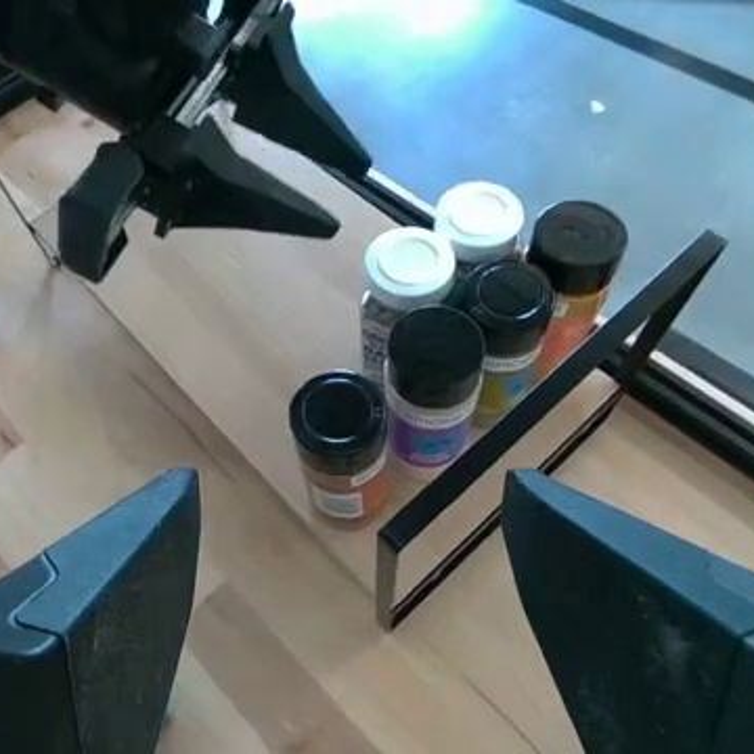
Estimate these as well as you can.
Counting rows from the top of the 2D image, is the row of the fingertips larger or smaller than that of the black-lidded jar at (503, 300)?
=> Larger
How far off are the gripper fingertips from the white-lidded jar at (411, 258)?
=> Roughly 9.9in
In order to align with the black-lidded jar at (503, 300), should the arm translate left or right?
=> Right
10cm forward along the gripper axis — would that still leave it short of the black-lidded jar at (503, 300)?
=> Yes
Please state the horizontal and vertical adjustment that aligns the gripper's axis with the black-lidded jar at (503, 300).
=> 3.5in right; 0.9in down
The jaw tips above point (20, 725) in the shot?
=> Yes
